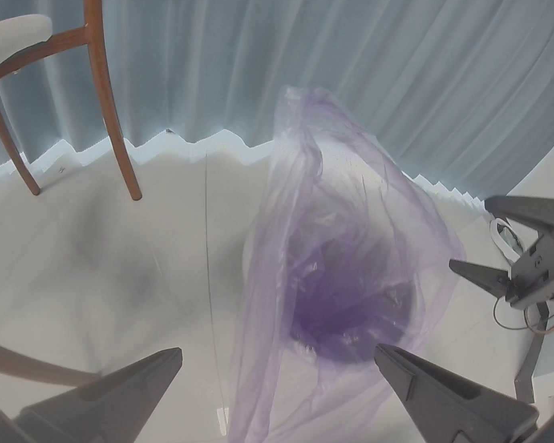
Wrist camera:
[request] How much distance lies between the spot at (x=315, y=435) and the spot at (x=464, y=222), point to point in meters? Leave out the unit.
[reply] 1.296
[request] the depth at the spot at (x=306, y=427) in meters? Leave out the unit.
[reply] 0.269
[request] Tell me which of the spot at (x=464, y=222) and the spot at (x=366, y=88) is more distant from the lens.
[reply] spot at (x=464, y=222)
